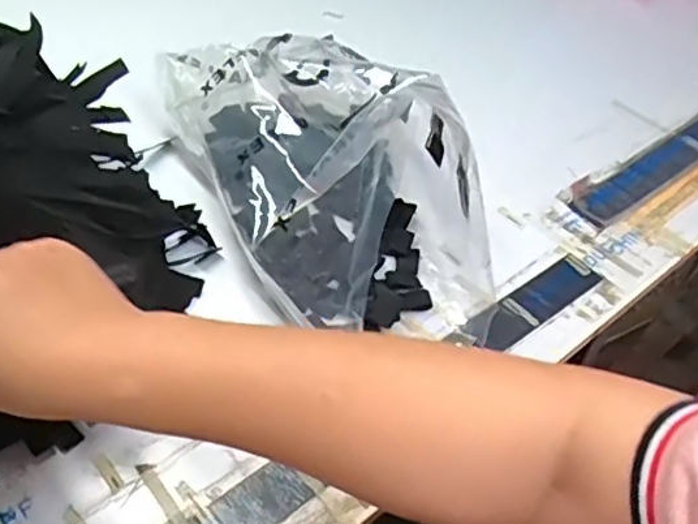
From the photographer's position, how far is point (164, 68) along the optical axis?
69.7cm

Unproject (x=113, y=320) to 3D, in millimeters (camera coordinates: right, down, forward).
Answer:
(-106, 26, 322)

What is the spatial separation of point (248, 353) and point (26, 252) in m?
0.118

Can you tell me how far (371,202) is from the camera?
0.487 metres

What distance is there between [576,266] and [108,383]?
1.594 ft

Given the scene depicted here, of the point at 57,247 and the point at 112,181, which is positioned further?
the point at 112,181

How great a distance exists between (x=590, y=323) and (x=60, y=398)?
46.2 centimetres

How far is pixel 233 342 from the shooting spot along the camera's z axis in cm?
32.0

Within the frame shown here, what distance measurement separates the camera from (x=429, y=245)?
2.154ft

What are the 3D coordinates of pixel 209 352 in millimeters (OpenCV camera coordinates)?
(-61, 40, 316)

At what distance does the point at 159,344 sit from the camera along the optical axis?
1.041ft

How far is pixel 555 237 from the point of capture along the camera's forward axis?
69.7cm

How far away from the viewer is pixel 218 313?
0.610 m

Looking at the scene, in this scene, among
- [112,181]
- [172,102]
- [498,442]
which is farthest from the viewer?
[172,102]

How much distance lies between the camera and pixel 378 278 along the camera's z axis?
63.6 cm

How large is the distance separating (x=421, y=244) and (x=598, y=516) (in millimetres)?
390

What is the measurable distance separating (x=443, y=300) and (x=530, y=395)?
30.7 cm

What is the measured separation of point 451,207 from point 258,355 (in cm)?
37.9

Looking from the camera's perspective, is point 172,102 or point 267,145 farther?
point 172,102

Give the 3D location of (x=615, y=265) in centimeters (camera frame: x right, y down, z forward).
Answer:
(24.4, 0.3, 68.0)

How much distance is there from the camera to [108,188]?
51.5 cm

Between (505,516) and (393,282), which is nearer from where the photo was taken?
(505,516)

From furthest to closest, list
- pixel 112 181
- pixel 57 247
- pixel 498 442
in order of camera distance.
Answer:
pixel 112 181 → pixel 57 247 → pixel 498 442
